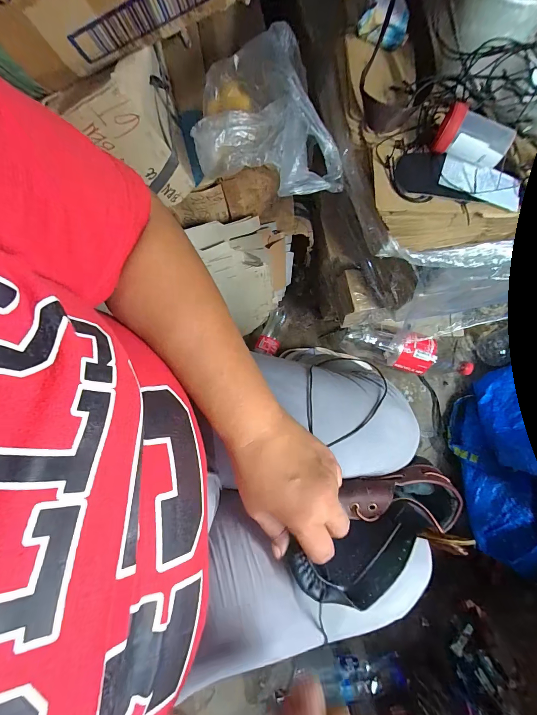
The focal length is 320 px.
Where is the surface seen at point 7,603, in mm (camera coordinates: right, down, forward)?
(-88, 83, 107)

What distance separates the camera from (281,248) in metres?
0.614

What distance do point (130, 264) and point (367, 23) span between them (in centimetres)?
38.8

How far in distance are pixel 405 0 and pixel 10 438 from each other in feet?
1.692

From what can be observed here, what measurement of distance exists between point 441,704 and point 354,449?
0.630 metres

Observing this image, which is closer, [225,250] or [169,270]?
[169,270]

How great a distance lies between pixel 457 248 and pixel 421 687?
76.8cm

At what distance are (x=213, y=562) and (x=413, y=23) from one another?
60.6cm

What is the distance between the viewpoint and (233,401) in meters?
0.247

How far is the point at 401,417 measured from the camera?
325 millimetres

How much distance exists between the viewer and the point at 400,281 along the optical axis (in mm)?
505

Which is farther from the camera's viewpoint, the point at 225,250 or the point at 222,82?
the point at 225,250

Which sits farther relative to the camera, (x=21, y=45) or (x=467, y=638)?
(x=467, y=638)

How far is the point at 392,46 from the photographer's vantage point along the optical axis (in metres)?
0.370

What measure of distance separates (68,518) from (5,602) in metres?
0.028

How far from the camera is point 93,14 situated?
278mm

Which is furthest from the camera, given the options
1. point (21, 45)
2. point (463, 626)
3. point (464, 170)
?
point (463, 626)

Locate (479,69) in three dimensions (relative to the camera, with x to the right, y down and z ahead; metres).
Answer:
(0.221, -0.302, 0.330)

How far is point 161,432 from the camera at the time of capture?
0.210 m

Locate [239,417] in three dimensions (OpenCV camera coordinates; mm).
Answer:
(-22, 47, 248)

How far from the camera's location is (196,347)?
25.1cm

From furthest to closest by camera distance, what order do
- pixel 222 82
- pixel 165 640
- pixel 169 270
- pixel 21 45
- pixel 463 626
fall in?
pixel 463 626 > pixel 222 82 > pixel 21 45 > pixel 169 270 > pixel 165 640

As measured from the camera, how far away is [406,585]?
1.014ft
